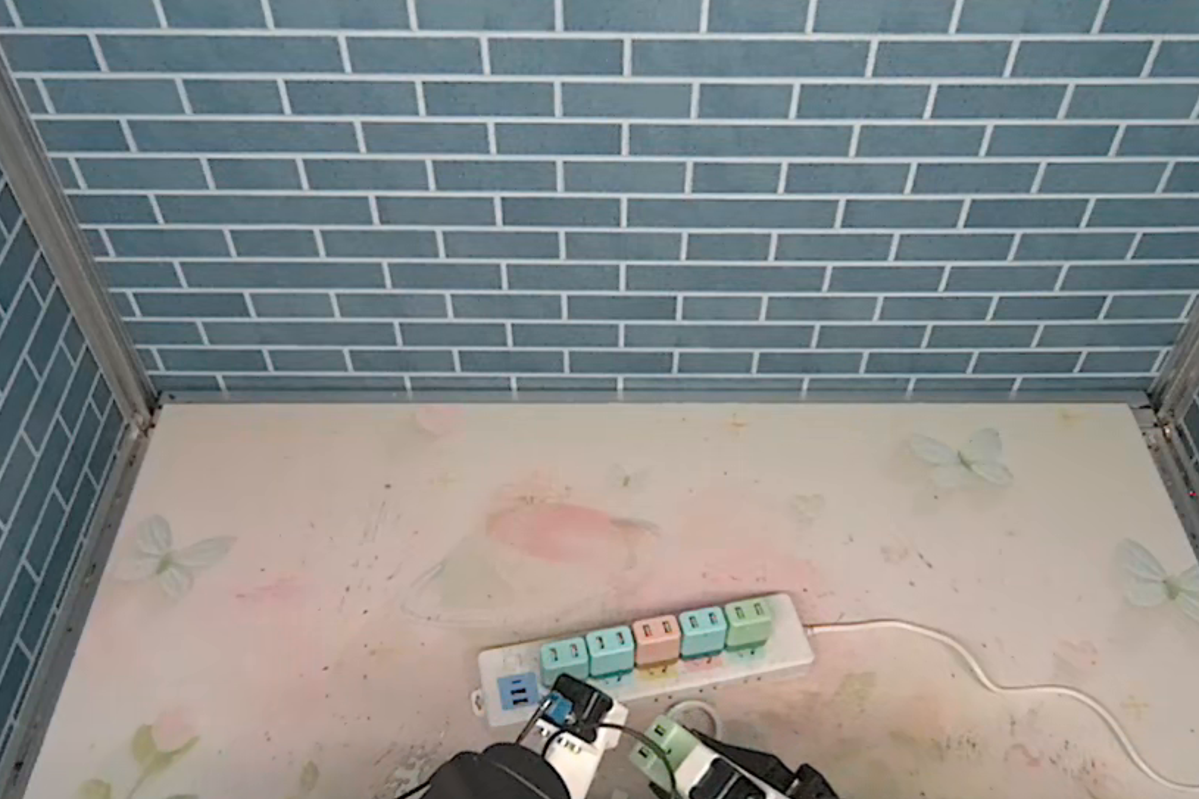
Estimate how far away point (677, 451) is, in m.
1.205
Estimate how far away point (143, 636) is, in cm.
104.5
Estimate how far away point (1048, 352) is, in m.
1.235
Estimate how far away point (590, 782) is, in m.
0.643
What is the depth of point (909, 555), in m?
1.102
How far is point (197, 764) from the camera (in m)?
0.961
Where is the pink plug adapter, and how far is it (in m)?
(656, 640), 0.950 m
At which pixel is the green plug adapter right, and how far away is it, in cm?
(748, 624), 96.6 cm
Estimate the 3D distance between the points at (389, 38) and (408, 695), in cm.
58.7
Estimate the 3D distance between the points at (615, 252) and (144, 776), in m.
0.668
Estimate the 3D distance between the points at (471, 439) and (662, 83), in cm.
43.7
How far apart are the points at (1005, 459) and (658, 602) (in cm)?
43.4
